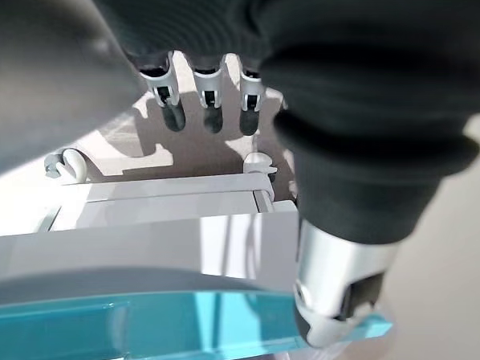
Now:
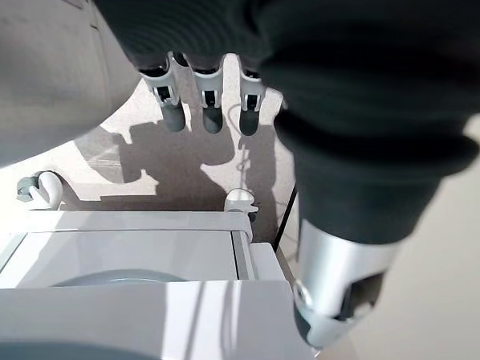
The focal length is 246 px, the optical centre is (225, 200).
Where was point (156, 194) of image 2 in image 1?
[174, 164]
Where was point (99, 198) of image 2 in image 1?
[121, 172]
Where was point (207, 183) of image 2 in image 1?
[223, 150]
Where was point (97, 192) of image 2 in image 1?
[118, 166]
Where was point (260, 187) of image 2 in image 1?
[277, 149]
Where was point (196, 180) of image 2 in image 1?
[212, 147]
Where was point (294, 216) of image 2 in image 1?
hidden
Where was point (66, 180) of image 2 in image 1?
[88, 156]
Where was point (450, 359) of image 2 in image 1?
out of view
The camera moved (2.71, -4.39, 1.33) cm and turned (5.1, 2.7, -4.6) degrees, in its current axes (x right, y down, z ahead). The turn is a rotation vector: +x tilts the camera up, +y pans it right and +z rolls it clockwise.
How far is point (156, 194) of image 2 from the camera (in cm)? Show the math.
Match in image 1: (174, 164)
Lens distortion: small
Without the rotation = (174, 164) rotated by (-5.1, -2.7, 4.6) degrees = (165, 181)
Parallax in y = 181 - 194 = -13 px
Pixels from centre = 181 - 200 = -19 px
Depth = (focal length × move down - pixels from centre × move ahead) / parallax = (246 × (-4.39) - (-19) × 1.33) / (-13) = (-1079.94 - (-25.27)) / (-13) = -1054.67 / (-13) = 81.1 cm
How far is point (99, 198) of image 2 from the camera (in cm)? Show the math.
Match in image 1: (121, 172)
Lens distortion: small
Without the rotation = (121, 172) rotated by (-5.1, -2.7, 4.6) degrees = (110, 185)
Parallax in y = 185 - 198 = -13 px
Pixels from centre = 185 - 200 = -15 px
Depth = (focal length × move down - pixels from centre × move ahead) / parallax = (246 × (-4.39) - (-15) × 1.33) / (-13) = (-1079.94 - (-19.95)) / (-13) = -1059.99 / (-13) = 81.5 cm
